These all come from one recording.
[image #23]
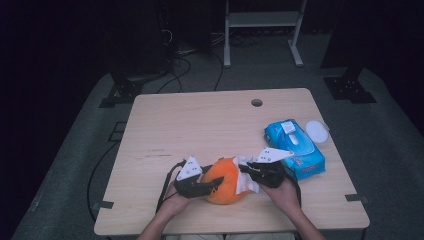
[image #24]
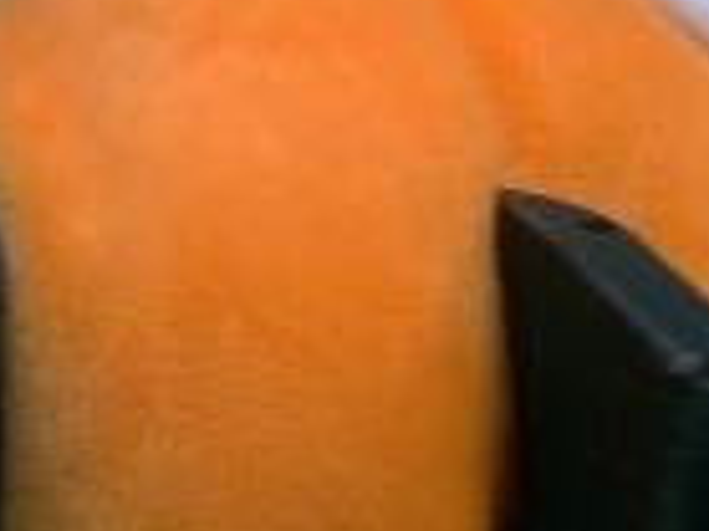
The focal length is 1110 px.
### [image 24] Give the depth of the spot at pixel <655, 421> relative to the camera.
3.1 inches

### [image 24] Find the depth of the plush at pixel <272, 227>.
3.7 inches

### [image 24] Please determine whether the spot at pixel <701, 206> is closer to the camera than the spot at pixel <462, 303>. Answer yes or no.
no

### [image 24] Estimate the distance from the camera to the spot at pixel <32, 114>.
3.8 inches

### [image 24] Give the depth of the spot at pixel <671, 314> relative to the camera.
3.3 inches

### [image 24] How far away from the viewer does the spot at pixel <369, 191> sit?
3.8 inches

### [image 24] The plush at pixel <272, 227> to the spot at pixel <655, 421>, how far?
1.3 inches

